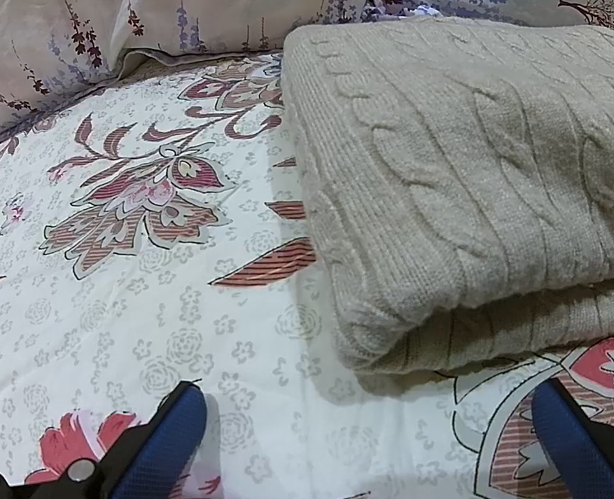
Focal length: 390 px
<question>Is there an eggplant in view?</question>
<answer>No</answer>
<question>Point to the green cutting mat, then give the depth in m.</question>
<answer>I can't answer that: there isn't a green cutting mat in the photo.</answer>
